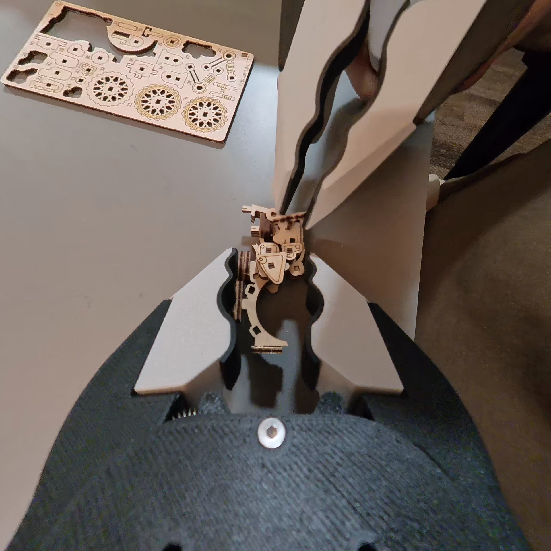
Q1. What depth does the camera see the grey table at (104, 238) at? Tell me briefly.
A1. The estimated depth of the grey table at (104, 238) from the camera is 15.0 centimeters.

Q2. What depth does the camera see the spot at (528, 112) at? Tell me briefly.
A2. The estimated depth of the spot at (528, 112) from the camera is 26.7 centimeters.

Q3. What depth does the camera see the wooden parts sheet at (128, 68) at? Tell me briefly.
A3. The estimated depth of the wooden parts sheet at (128, 68) from the camera is 18.0 centimeters.

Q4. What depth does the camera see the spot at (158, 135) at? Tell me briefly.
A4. The estimated depth of the spot at (158, 135) from the camera is 17.1 centimeters.

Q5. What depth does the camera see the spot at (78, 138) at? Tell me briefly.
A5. The estimated depth of the spot at (78, 138) from the camera is 16.5 centimeters.

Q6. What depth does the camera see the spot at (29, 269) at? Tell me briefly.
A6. The estimated depth of the spot at (29, 269) from the camera is 14.2 centimeters.

